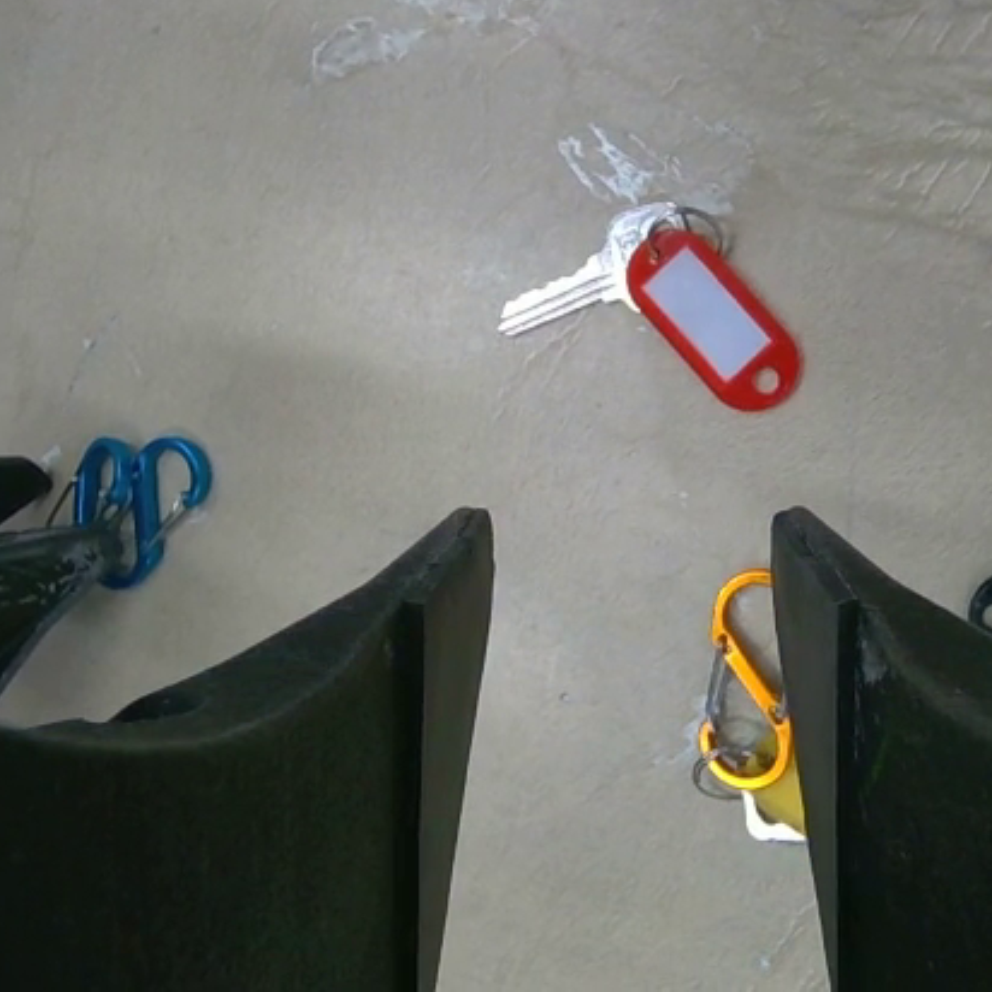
<question>Would the red-tagged key at (682, 282) be on the left or right hand side of a person looking over the camera's shoulder?
(A) left
(B) right</question>
<answer>B</answer>
<question>Suppose the image is cut in two down the middle and only the left piece is saved. Is the yellow clip at (730, 656) in the saved piece?
(A) yes
(B) no</question>
<answer>B</answer>
